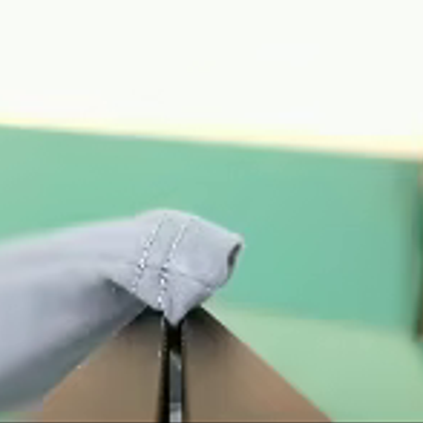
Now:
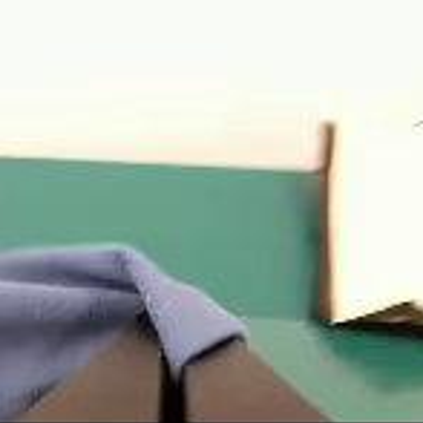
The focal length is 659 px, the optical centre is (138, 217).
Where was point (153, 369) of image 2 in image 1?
on the gripper
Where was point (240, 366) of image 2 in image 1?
on the gripper
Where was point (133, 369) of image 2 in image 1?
on the gripper
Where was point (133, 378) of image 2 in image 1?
on the gripper
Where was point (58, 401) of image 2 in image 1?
on the gripper
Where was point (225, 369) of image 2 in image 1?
on the gripper
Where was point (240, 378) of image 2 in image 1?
on the gripper
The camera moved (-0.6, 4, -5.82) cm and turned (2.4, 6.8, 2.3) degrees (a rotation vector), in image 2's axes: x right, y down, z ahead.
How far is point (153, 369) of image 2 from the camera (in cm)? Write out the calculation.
In image 1: it moves with the camera, so can't triangulate
Estimated depth ~ 12.6 cm
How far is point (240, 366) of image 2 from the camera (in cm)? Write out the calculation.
In image 1: it moves with the camera, so can't triangulate
Estimated depth ~ 12.3 cm
